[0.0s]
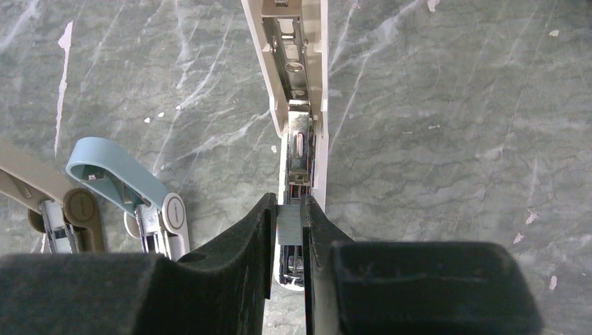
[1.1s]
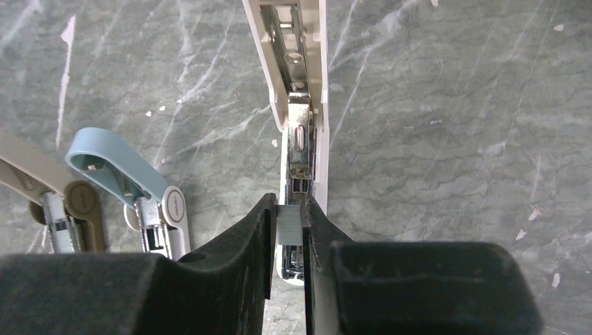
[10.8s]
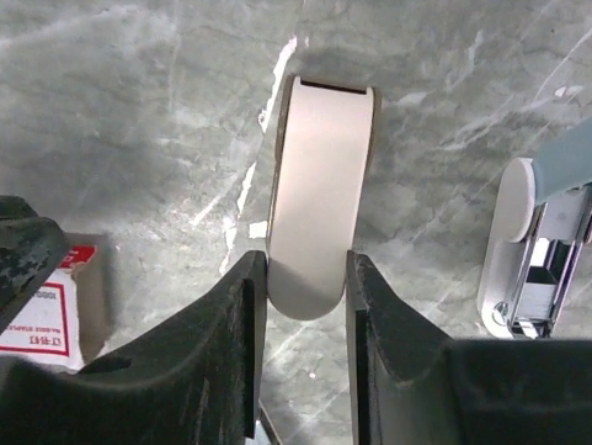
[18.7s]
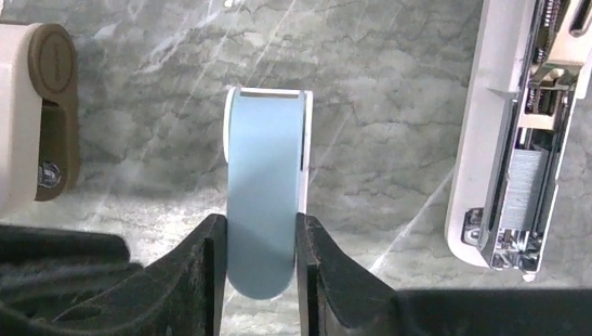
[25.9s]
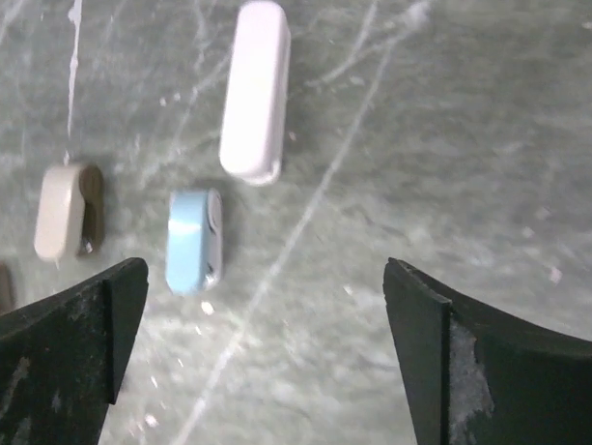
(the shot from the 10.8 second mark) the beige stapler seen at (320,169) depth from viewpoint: 13.9 cm
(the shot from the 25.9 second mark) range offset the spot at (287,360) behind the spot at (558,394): 22.7 cm
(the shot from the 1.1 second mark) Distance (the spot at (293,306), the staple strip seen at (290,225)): 6.8 cm
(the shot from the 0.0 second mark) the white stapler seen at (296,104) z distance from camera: 14.2 cm
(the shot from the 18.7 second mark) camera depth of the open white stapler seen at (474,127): 15.9 cm
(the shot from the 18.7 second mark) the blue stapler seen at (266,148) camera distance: 13.9 cm
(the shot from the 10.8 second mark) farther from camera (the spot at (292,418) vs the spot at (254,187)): The spot at (292,418)
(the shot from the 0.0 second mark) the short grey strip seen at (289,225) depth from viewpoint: 15.8 cm
